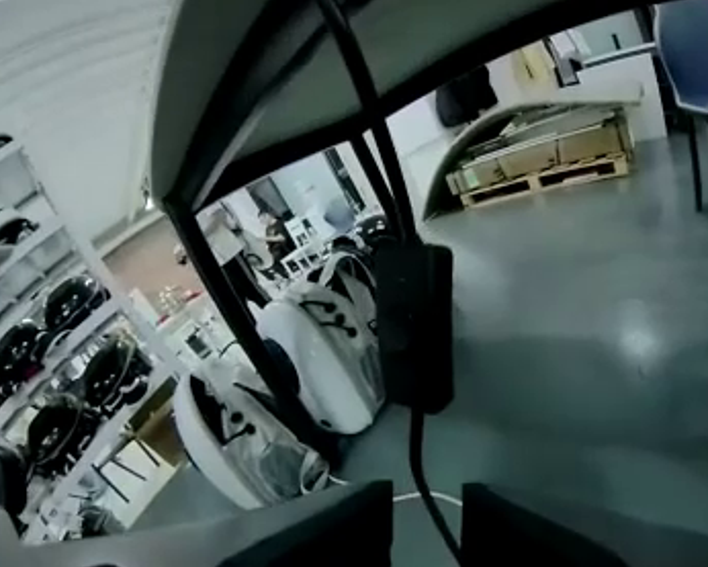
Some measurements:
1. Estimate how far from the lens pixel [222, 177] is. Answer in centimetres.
61.2 cm
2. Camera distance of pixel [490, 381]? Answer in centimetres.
69.7 cm
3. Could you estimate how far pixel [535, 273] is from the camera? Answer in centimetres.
101.1 cm
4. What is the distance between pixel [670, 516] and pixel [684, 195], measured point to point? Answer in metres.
1.375 m
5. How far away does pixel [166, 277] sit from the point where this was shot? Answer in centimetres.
442.6 cm
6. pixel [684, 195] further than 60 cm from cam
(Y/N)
Y
